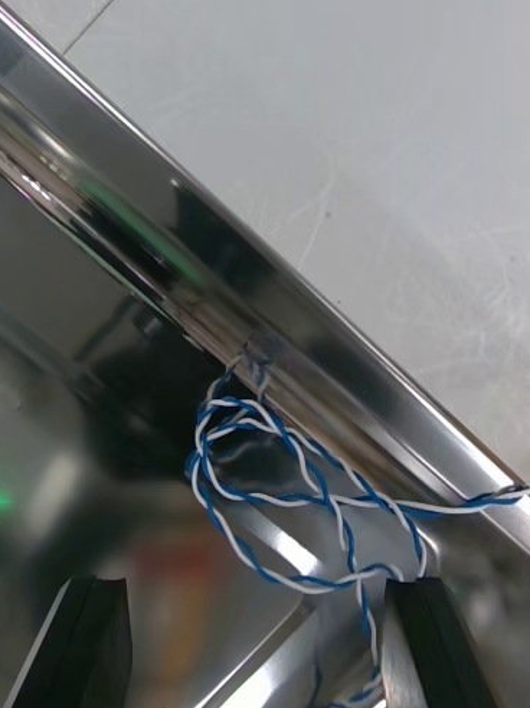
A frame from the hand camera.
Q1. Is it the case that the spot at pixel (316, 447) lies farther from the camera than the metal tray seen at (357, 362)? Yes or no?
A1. Yes.

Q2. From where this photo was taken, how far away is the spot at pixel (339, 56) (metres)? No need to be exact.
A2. About 0.13 m.

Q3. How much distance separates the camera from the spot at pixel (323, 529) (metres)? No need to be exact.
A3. About 0.16 m.

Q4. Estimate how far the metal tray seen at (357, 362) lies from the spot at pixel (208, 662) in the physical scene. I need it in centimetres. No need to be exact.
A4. About 10 cm.

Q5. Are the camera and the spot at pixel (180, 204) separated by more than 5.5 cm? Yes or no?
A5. Yes.

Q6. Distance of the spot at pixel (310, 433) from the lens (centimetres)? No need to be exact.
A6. About 15 cm.

